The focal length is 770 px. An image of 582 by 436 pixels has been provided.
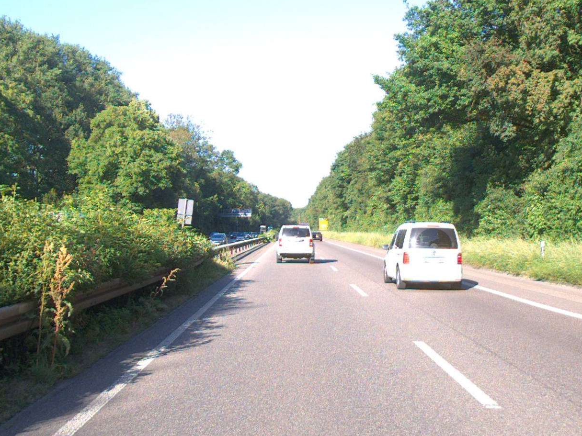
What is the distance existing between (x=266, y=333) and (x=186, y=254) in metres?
6.93

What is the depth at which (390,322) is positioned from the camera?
12.8 m

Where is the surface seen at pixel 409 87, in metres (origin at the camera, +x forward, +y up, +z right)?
(37.67, 6.06, 5.77)

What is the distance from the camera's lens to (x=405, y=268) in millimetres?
20387

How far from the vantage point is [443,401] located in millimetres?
6947

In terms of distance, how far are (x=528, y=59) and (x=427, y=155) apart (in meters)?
22.6

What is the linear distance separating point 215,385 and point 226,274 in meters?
17.7

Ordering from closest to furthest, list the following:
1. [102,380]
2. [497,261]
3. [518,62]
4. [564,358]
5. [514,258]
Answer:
[102,380]
[564,358]
[514,258]
[497,261]
[518,62]

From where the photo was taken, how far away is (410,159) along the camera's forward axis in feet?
225

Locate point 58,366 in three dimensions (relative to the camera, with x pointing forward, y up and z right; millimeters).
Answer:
(7929, -1445, -2364)

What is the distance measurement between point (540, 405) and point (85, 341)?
18.4 ft

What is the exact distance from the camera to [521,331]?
1175cm

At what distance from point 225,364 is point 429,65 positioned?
30.5 metres

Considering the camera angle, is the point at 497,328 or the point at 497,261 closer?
the point at 497,328

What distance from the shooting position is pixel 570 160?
31.0 meters

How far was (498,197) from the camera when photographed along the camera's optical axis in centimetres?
4300

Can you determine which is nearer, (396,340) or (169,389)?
(169,389)

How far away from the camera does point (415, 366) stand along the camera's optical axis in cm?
870

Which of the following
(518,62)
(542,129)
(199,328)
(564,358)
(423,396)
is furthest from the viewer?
(542,129)

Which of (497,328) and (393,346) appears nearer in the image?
(393,346)

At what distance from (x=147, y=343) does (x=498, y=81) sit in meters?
27.2

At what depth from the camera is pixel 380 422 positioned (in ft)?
19.8

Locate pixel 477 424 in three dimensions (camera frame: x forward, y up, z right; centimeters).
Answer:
(616, -158, 150)
